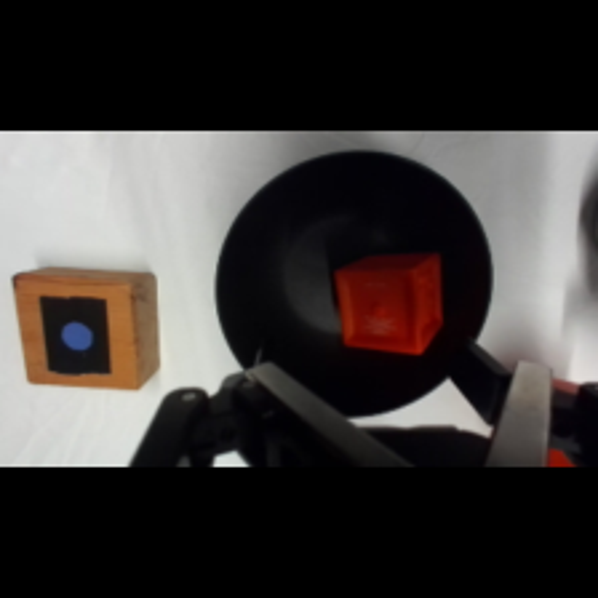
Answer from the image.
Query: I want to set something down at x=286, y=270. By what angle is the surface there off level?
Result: 9°
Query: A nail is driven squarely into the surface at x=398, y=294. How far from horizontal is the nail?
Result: 64°
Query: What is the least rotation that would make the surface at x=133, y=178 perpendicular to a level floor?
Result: 90°
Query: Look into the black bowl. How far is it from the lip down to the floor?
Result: 6 centimetres
